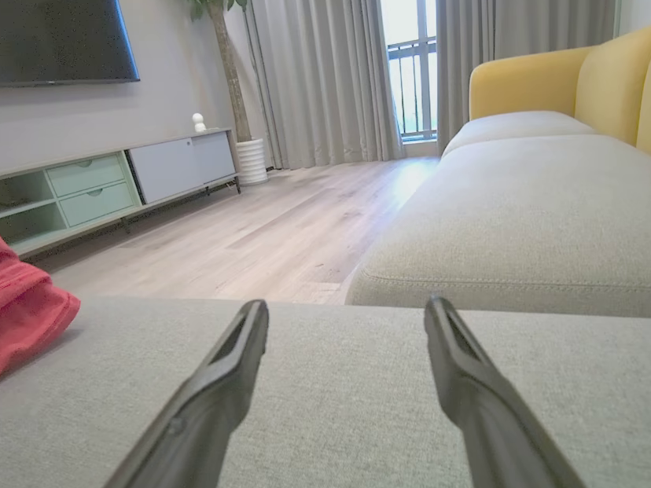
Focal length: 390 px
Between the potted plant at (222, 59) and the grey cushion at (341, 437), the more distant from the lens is the potted plant.
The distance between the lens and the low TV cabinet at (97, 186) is 6.8ft.
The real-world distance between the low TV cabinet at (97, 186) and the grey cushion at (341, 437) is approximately 7.4ft.
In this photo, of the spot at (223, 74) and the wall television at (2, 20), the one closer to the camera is the wall television at (2, 20).
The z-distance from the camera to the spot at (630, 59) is 4.0ft.
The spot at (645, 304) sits 1.2ft from the camera.
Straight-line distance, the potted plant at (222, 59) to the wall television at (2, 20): 4.9ft.
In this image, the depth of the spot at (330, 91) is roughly 12.0ft.
